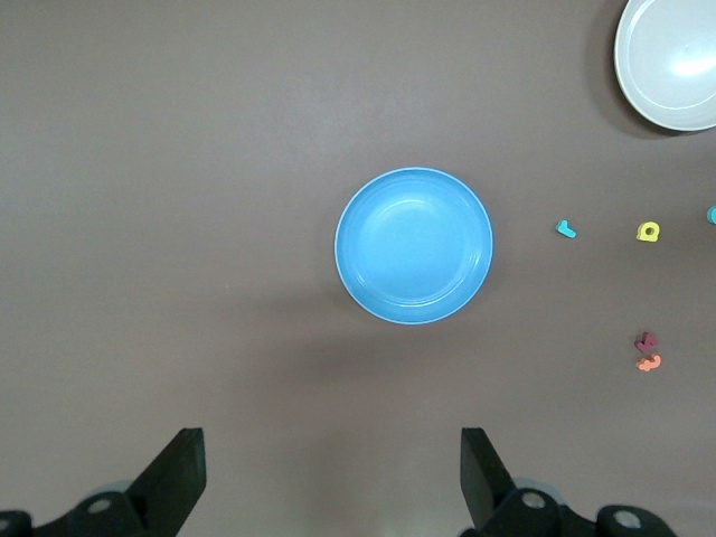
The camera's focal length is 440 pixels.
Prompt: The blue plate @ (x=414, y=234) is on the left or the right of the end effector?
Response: Right, no doubt.

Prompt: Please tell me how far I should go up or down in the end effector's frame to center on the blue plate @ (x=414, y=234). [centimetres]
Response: Estimate: 7.7 cm up.

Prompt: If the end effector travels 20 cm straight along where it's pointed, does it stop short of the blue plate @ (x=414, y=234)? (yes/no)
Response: Yes.

